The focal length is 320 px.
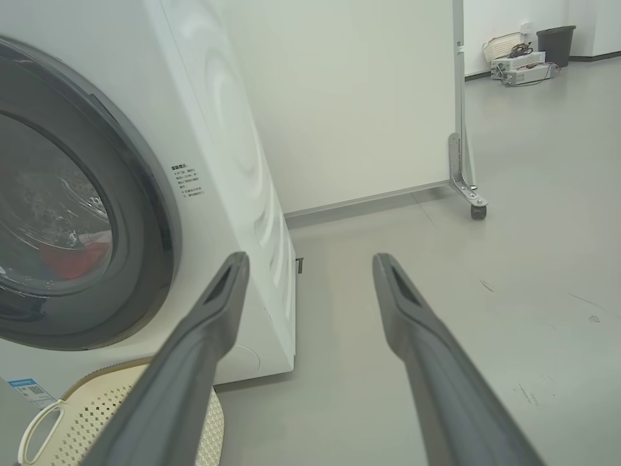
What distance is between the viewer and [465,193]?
1025mm

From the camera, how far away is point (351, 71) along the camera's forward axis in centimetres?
91.3

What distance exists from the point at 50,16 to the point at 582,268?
3.322 ft

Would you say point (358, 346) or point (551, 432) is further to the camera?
point (358, 346)

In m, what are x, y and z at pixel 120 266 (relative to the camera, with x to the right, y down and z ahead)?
(-0.285, 0.050, 0.465)

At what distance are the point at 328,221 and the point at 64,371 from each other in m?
0.88

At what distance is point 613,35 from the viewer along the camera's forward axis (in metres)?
2.31

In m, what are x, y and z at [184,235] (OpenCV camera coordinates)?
(-0.182, 0.004, 0.457)

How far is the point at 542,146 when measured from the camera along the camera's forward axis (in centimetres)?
135.1

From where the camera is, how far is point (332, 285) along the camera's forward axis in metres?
0.87

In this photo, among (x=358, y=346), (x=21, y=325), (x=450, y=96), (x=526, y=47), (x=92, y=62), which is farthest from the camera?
(x=526, y=47)

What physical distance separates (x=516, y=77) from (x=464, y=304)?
2.31 m

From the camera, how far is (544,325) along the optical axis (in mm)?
612

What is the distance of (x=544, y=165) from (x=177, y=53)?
4.252 feet

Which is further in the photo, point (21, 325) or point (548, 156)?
point (548, 156)

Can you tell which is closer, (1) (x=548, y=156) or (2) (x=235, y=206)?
(2) (x=235, y=206)

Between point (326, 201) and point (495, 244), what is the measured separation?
0.51 m

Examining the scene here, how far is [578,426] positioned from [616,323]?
0.25m

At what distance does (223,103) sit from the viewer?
552mm

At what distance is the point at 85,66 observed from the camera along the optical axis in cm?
35.9

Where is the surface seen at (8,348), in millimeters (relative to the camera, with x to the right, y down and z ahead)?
(-557, 211, 539)

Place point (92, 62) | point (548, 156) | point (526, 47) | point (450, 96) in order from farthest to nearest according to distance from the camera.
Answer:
1. point (526, 47)
2. point (548, 156)
3. point (450, 96)
4. point (92, 62)

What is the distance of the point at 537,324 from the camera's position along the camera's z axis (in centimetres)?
61.5
